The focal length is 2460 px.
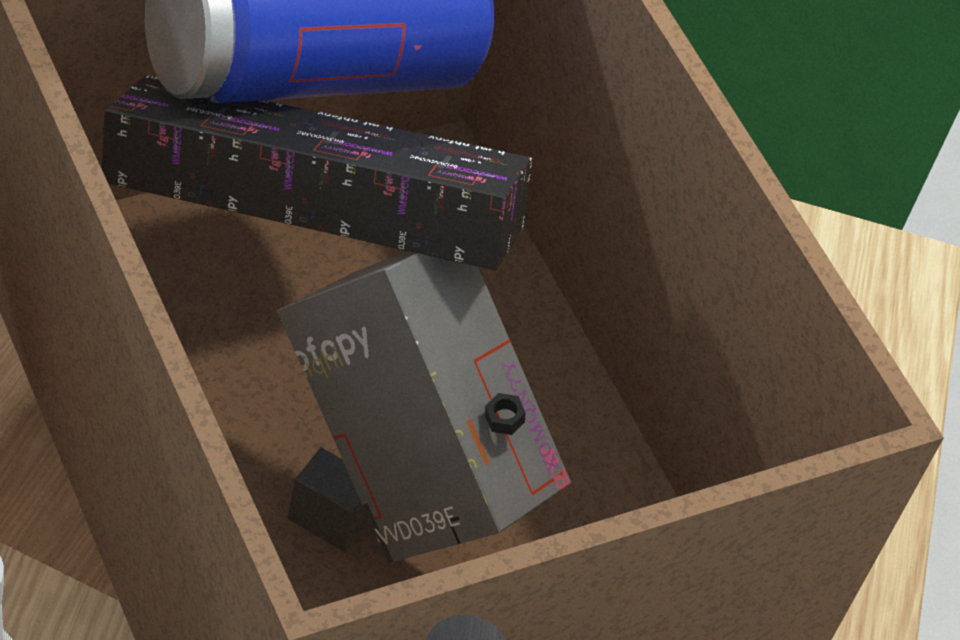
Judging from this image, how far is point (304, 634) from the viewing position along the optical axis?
0.931 meters

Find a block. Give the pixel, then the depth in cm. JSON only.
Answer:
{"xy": [327, 501], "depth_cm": 118.9}

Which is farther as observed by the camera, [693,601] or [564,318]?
[564,318]

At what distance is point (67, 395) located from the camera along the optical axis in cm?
117.2

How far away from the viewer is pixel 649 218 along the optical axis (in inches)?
48.01

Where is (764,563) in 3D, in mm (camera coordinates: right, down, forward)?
(123, 106, 1066)

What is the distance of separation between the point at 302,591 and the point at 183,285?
7.64 inches

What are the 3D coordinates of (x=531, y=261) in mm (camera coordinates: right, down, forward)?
(28, -32, 1346)

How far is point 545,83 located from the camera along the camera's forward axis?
129.1cm

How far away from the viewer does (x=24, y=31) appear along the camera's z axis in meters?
1.093

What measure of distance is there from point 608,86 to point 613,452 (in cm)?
19.2

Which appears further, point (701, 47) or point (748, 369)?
point (701, 47)

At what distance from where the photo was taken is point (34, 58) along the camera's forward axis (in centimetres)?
108.4

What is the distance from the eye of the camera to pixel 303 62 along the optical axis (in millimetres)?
1122

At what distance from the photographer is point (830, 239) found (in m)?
1.397

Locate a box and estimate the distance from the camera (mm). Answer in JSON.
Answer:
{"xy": [319, 172], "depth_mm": 1105}

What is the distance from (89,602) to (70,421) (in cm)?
8.7

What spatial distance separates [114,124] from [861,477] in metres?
0.373

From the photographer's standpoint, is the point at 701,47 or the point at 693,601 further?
the point at 701,47
